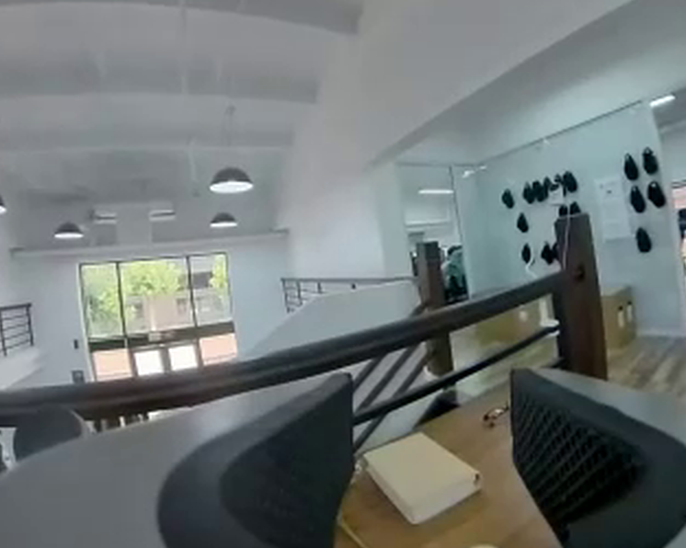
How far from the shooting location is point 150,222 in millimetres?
5948

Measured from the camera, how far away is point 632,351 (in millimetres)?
2325

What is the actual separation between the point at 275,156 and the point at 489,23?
517.1 cm

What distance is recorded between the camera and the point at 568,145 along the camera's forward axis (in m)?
2.948

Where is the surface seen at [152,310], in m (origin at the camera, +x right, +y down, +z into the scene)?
(-3.732, 0.773, 6.507)

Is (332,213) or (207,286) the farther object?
(207,286)

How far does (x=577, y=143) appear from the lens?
2842mm

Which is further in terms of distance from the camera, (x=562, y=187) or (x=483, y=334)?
(x=483, y=334)

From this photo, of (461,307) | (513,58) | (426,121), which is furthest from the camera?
(426,121)

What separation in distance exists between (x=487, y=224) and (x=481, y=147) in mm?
1116

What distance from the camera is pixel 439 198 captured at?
4.495 meters

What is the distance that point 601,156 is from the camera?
2.620 metres

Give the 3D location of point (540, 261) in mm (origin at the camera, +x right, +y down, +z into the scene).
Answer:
(2400, -88, 3617)

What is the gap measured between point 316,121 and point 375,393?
3.643 metres

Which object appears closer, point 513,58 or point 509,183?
point 513,58

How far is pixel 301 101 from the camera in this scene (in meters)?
4.348

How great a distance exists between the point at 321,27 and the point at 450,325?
3.320 metres

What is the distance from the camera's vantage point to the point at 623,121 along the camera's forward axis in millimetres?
2298

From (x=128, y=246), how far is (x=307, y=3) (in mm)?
5122

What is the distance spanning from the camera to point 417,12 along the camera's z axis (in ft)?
6.877

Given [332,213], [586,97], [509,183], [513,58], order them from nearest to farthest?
[513,58]
[586,97]
[509,183]
[332,213]

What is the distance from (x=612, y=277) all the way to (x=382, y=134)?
2851mm

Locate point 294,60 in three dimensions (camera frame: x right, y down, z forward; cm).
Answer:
(-72.5, -261.5, 371.3)
